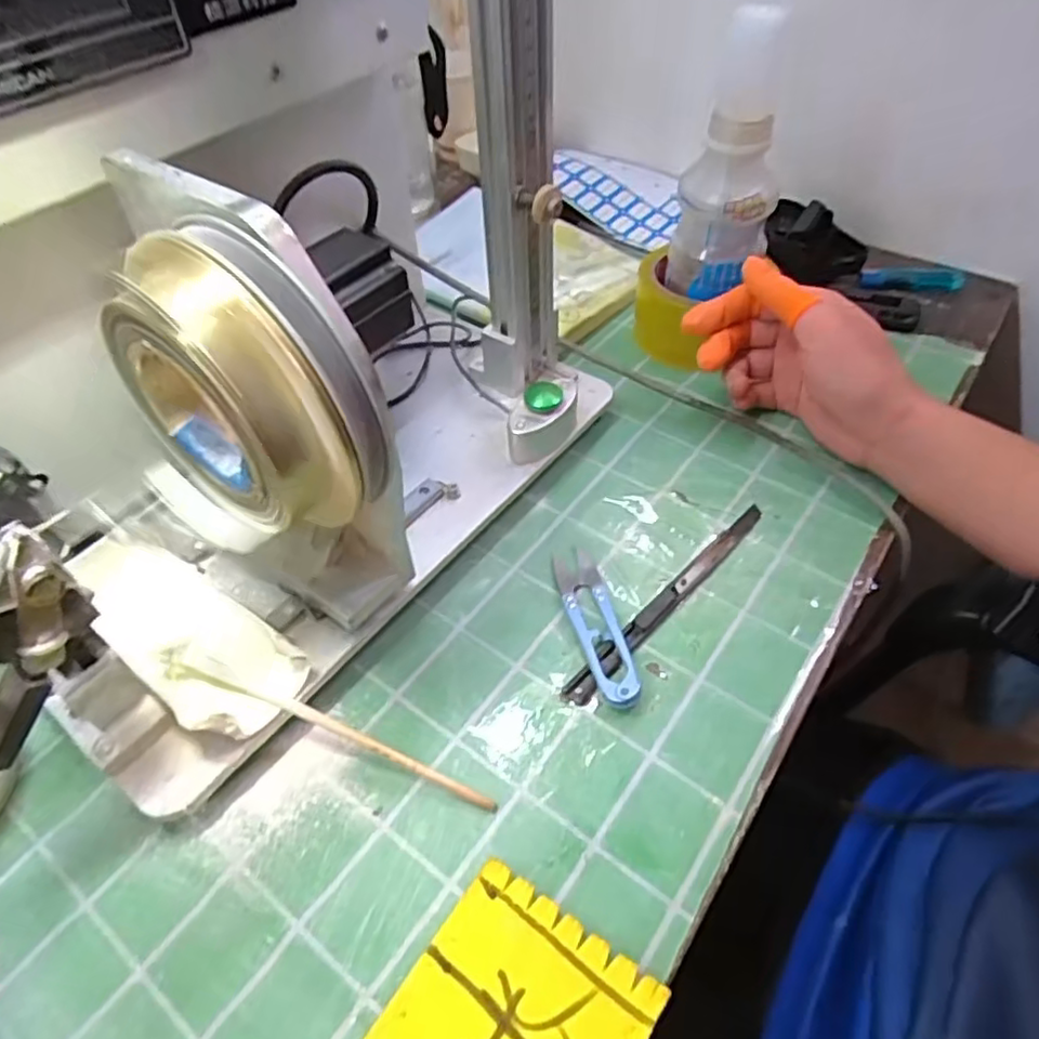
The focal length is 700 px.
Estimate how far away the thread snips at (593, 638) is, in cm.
36.1
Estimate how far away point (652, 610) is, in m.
0.369
